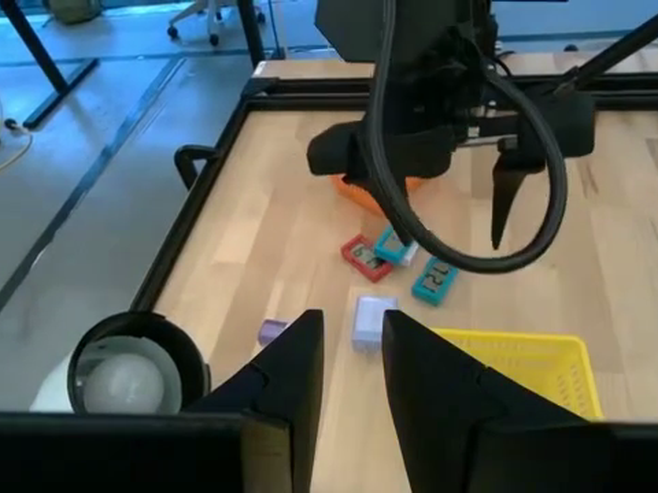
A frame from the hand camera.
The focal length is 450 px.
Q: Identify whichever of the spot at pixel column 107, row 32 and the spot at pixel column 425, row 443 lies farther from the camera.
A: the spot at pixel column 107, row 32
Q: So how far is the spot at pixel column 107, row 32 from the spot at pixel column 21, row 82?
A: roughly 78.8cm
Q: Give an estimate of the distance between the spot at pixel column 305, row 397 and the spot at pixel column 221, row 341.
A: roughly 46.9cm
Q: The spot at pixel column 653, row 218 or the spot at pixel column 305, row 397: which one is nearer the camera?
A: the spot at pixel column 305, row 397
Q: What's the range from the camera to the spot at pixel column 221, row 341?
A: roughly 50.9cm
